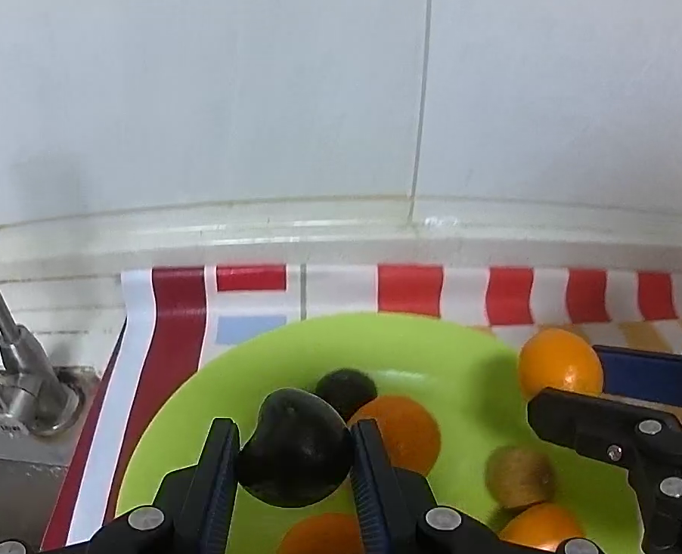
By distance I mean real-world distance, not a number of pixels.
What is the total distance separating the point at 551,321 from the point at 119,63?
0.991 feet

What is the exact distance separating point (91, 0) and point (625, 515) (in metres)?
0.351

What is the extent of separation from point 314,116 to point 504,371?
16.7 cm

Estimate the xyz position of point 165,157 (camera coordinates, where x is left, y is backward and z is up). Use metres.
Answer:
(0.098, -0.244, 0.069)

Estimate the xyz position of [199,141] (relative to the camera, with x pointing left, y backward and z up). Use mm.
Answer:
(77, -242, 76)

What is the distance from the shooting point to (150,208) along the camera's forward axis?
0.262m

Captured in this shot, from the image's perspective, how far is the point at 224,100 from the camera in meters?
0.230

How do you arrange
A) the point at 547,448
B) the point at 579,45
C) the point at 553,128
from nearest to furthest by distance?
the point at 547,448
the point at 579,45
the point at 553,128

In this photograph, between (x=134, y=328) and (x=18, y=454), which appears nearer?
(x=18, y=454)

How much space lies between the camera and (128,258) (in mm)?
261

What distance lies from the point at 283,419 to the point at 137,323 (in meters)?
0.192

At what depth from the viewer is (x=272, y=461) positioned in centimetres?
10.3

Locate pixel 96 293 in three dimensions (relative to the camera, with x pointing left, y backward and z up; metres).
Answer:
(0.156, -0.268, -0.009)

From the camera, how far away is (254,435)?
0.109 metres

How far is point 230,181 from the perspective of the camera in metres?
0.259

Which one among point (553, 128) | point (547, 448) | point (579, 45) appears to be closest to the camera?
point (547, 448)

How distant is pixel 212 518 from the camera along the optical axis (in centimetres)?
7.7

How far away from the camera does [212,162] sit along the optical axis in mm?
251

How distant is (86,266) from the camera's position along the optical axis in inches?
10.28

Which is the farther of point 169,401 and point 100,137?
point 100,137

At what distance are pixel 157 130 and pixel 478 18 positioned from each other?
0.607ft

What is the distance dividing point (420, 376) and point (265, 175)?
0.140 metres

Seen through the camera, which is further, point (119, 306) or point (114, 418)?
point (119, 306)
